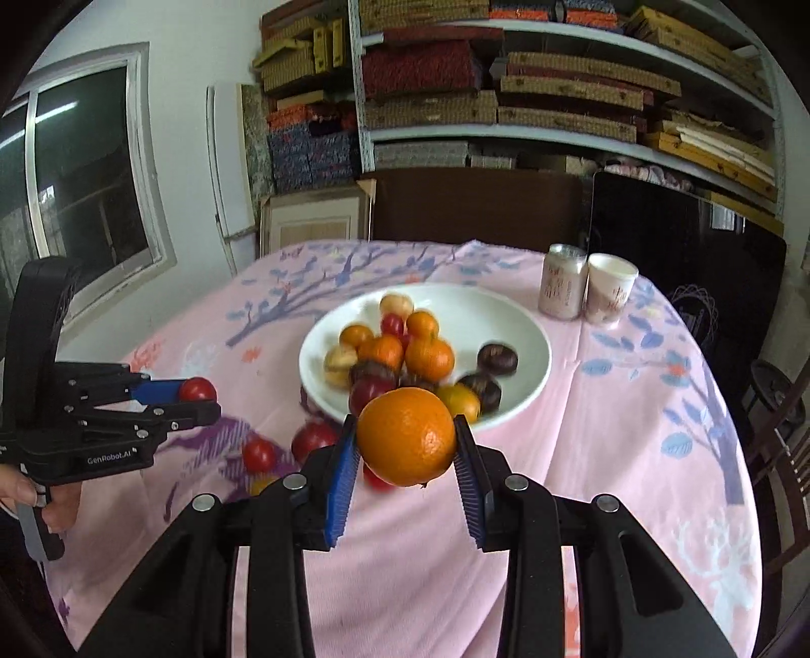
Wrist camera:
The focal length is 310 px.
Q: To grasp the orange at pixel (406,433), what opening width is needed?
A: Approx. 3.5 cm
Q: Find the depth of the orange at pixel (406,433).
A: Approx. 10.1 cm
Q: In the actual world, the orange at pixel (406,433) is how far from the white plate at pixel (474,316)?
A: Approx. 30.2 cm
